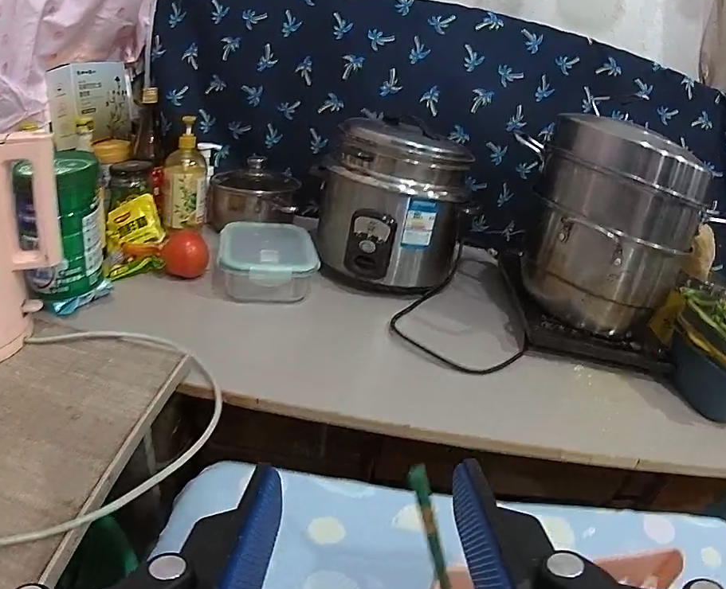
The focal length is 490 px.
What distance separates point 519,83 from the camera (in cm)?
89.1

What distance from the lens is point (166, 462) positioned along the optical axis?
625mm

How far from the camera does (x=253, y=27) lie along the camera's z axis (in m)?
0.898

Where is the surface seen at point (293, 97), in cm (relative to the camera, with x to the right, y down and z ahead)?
(-14.4, -41.8, 96.9)

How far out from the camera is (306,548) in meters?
0.397

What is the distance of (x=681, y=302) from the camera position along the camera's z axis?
71.9 centimetres

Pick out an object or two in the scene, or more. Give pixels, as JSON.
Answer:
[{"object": "green chopstick", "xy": [432, 549]}]

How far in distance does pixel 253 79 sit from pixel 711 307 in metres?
0.965

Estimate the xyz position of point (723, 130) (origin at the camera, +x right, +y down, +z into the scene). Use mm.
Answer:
(799, -394, 837)

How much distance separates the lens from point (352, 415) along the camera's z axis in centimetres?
52.5

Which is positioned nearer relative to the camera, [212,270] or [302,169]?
[212,270]

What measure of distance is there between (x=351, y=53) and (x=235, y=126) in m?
0.301

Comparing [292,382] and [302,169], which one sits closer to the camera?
[292,382]

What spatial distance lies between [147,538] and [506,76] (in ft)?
3.316

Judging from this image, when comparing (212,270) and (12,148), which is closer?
(12,148)

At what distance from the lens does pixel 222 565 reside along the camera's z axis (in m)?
0.074

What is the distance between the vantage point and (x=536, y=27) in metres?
0.837

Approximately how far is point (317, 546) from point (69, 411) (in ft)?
0.889
